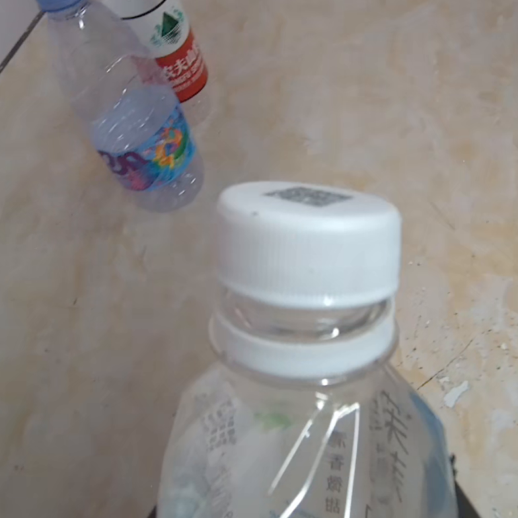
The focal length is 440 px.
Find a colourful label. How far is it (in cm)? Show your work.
Pixel: (145, 168)
Endpoints: (117, 177), (189, 135)
Size in pixels = √((189 − 117)² + (177 − 135)²) = 83 px
True size ≈ 6.9 cm
Distance = focal length × true size / size in pixels = 440 × 6.9 / 83 = 36.6 cm
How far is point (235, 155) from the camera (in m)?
0.444
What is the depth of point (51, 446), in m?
0.318
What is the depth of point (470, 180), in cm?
38.7
